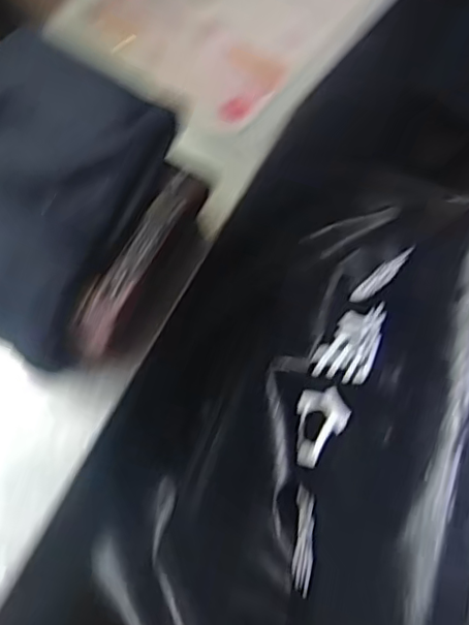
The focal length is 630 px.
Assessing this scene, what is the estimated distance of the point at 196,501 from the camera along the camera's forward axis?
16.44 inches

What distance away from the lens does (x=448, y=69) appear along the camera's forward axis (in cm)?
76.6

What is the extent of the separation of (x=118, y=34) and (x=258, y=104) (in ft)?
0.40

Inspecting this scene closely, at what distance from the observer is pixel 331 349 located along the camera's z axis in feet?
1.11

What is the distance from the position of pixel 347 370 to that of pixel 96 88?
19.7 centimetres

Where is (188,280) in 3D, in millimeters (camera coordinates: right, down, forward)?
(-31, -22, 418)

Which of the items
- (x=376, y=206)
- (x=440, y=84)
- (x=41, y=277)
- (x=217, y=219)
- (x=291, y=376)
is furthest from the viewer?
(x=440, y=84)

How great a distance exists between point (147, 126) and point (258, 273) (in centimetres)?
20.6

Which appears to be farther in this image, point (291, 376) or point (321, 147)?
point (321, 147)

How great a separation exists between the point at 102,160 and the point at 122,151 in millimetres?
12

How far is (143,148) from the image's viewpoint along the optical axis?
32.3cm

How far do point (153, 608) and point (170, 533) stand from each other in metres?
0.05

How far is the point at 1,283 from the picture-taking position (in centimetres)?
31.9

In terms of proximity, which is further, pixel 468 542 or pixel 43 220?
pixel 43 220

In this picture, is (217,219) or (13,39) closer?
(13,39)

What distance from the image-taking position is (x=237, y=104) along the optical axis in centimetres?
43.4

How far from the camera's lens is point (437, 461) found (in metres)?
0.25

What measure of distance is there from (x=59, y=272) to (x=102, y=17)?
0.793 ft

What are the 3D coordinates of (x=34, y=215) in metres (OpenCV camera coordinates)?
(-0.106, -0.052, 0.324)

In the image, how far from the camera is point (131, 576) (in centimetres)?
43.0

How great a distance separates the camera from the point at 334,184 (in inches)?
20.58

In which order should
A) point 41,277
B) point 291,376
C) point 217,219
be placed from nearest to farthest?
1. point 41,277
2. point 291,376
3. point 217,219

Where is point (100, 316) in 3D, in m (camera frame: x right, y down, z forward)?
(-0.068, 0.002, 0.318)
